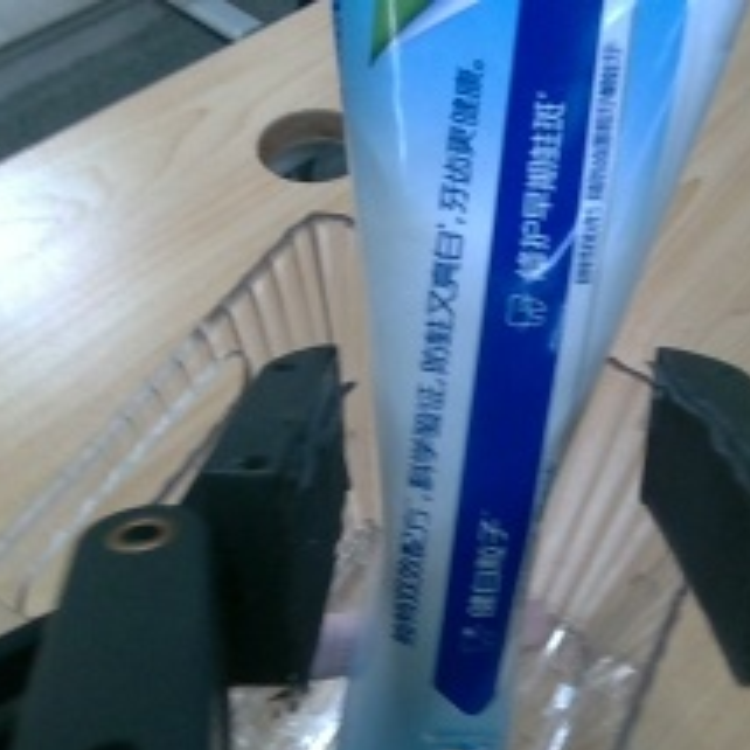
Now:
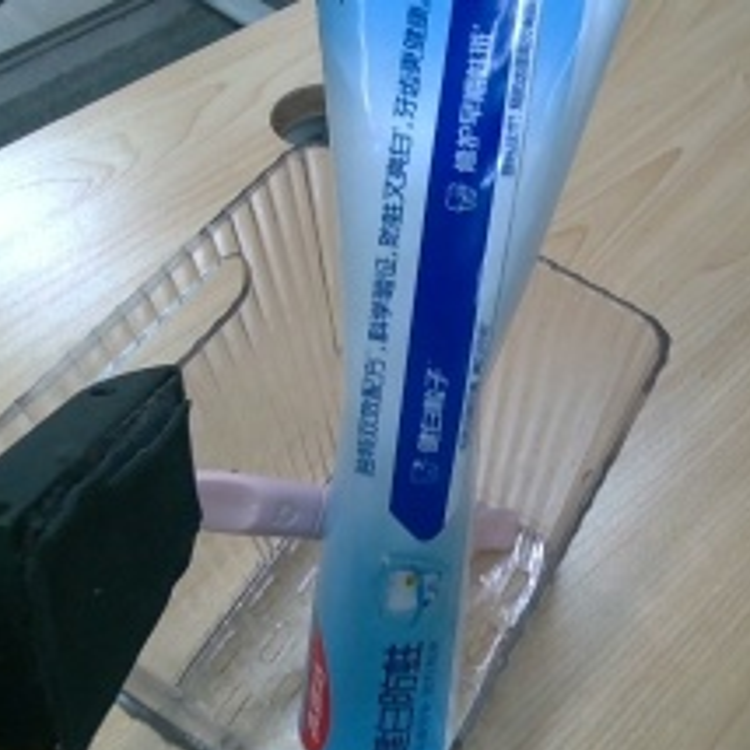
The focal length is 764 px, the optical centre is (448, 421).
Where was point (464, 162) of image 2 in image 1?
[529, 267]
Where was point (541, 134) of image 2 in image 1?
[623, 230]
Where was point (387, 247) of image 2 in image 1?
[432, 373]
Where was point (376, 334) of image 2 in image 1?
[418, 480]
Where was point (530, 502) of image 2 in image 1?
[562, 593]
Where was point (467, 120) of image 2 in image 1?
[534, 214]
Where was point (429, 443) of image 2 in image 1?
[483, 606]
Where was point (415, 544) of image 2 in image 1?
[463, 719]
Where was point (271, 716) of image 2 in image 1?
out of view
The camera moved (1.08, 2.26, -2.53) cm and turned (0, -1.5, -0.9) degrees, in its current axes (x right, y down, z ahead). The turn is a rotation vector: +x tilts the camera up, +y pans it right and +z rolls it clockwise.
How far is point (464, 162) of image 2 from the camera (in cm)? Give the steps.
Same point in image 1: (529, 267)
Lens distortion: small
With the camera's turn undone = (529, 267) rotated by (0, 1.5, 0.9) degrees = (552, 268)
Disparity in y = 268 - 162 = 106 px
Pixels from centre = 268 - 421 = -153 px
Depth = (focal length × move down - pixels from centre × move ahead) / disparity = (764 × 2.26 - (-153) × (-2.53)) / 106 = (1726.64 - 387.09) / 106 = 1339.55 / 106 = 12.6 cm
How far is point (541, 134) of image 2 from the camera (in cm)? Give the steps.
Same point in image 1: (623, 230)
Lens distortion: small
With the camera's turn undone = (623, 230) rotated by (0, 1.5, 0.9) degrees = (647, 232)
Disparity in x = 647 - 541 = 106 px
Pixels from centre = 647 - 448 = 199 px
Depth = (focal length × move right - pixels from centre × move ahead) / disparity = (764 × 1.08 - 199 × (-2.53)) / 106 = (825.12 - (-503.47)) / 106 = 1328.59 / 106 = 12.5 cm
